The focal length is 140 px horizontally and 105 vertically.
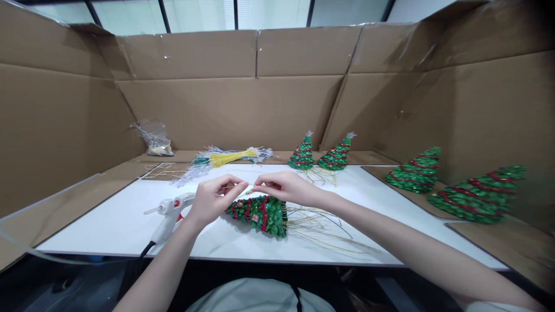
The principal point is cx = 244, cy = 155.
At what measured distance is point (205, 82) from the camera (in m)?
0.587

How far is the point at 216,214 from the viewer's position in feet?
0.694

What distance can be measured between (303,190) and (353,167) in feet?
1.578

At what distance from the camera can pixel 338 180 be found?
0.470m

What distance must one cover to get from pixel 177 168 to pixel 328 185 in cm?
57.3

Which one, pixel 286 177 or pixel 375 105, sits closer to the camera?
pixel 286 177

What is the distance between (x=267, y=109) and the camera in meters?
0.619

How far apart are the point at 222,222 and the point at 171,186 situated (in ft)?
0.811

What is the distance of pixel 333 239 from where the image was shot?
0.895 ft

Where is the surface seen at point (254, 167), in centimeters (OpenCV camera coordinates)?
(4.4, 6.9, 57.9)

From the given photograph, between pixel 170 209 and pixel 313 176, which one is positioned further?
pixel 313 176

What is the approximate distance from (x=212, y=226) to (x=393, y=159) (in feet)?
2.760

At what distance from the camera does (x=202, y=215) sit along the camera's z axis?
0.207 meters

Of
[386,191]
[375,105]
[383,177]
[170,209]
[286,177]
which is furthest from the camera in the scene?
[375,105]

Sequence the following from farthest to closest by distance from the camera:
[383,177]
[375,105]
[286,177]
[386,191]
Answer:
[375,105] → [383,177] → [386,191] → [286,177]

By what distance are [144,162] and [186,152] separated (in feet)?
0.656

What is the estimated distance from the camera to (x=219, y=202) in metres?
0.214

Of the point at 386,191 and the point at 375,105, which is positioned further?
the point at 375,105

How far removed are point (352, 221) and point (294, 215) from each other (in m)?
0.143

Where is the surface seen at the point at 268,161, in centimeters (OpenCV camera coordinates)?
(10.7, 4.0, 60.1)

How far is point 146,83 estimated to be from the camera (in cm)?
59.3

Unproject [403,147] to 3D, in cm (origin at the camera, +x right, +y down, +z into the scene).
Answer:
(70.2, -4.5, 59.8)

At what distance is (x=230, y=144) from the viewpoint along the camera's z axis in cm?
73.1
